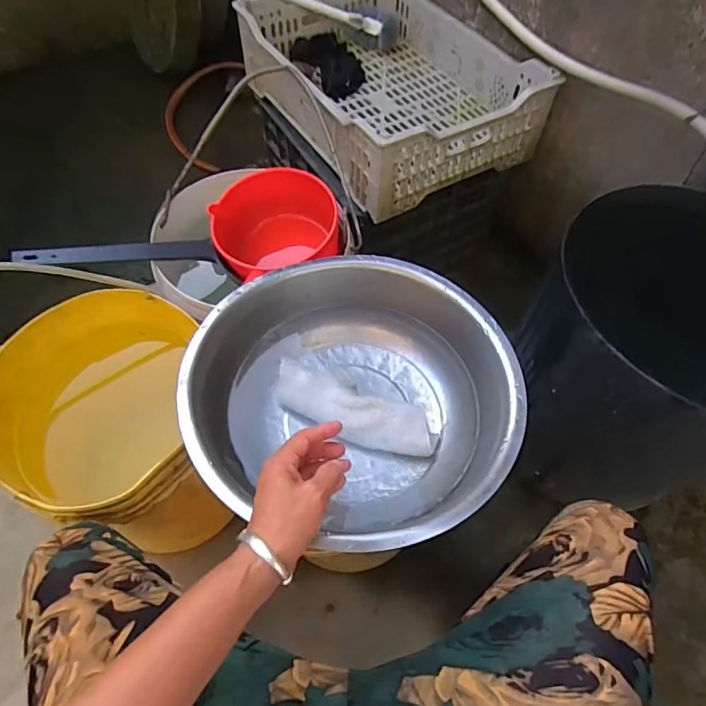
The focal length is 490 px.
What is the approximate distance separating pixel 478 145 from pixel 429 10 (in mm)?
419

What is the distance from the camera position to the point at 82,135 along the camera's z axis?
6.662 ft

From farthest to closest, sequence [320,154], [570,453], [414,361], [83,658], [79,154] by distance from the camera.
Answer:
[79,154]
[320,154]
[570,453]
[414,361]
[83,658]

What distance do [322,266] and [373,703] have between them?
0.458 m

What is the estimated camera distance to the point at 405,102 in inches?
40.38

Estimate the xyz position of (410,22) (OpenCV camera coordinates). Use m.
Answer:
(0.132, -0.754, 1.109)

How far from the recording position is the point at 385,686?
0.417 meters

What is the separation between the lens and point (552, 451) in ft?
2.521

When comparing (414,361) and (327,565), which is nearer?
(414,361)

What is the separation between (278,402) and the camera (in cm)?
62.2

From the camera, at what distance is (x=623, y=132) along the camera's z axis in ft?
2.663

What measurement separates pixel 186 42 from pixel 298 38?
3.009 ft

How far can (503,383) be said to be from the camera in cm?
53.8

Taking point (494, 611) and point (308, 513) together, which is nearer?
point (308, 513)

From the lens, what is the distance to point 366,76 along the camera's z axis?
3.500ft

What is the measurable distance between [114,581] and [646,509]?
914 mm

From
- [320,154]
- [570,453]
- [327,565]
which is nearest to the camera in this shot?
[570,453]

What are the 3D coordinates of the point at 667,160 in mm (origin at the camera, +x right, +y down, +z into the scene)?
(486, -298, 751)

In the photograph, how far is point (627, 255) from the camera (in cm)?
73.6

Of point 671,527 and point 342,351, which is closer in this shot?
point 342,351

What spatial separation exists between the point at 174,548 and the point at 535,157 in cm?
101.4

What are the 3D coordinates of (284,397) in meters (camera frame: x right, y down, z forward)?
(-0.085, 0.056, 0.605)

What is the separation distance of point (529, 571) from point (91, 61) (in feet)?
8.169
